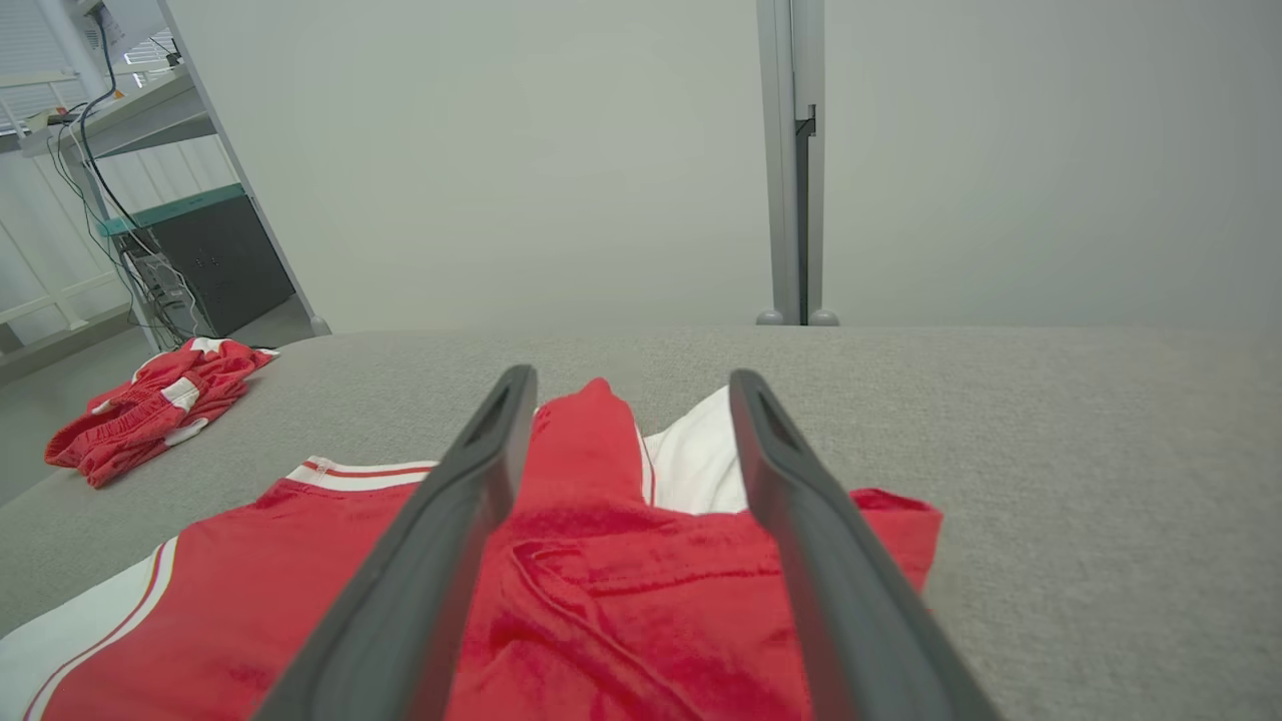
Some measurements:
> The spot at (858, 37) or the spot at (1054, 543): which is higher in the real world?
It's the spot at (858, 37).
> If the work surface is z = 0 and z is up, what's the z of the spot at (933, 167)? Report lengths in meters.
Its height is 0.058 meters.
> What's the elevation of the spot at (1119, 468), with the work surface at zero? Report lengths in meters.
Its height is 0.000 meters.
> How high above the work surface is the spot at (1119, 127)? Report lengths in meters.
Its height is 0.081 meters.
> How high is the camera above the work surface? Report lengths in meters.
It's 0.174 meters up.
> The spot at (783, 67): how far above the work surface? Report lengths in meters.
It's 0.180 meters up.
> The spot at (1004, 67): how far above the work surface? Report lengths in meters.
It's 0.148 meters up.
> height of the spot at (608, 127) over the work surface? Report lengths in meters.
Its height is 0.149 meters.
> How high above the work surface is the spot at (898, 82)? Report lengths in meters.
Its height is 0.148 meters.
